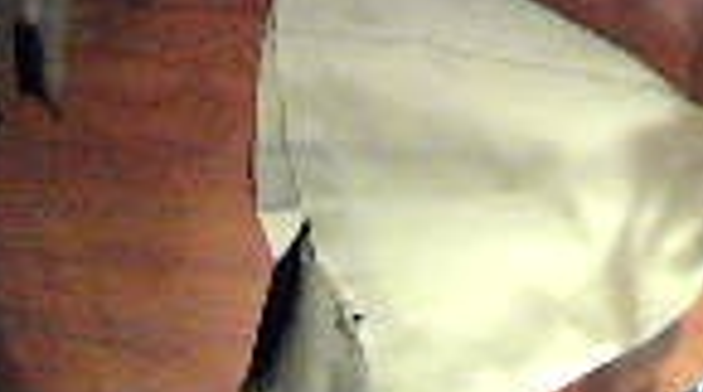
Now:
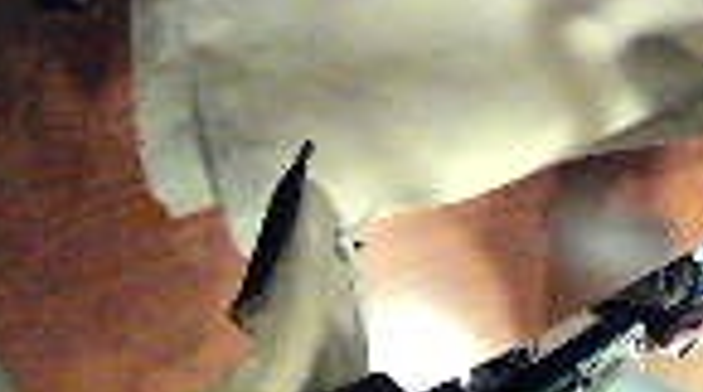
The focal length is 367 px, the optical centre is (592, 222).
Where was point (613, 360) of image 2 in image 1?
out of view
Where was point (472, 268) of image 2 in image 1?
out of view
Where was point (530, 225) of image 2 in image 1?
out of view
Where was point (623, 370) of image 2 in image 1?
out of view
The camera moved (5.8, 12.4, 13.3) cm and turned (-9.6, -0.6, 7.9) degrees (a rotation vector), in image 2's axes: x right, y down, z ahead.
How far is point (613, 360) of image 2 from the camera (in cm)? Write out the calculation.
Same point in image 1: out of view, so can't triangulate
Depth ~ 45.4 cm
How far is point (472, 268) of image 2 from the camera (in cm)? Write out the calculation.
Same point in image 1: out of view, so can't triangulate
Depth ~ 21.4 cm
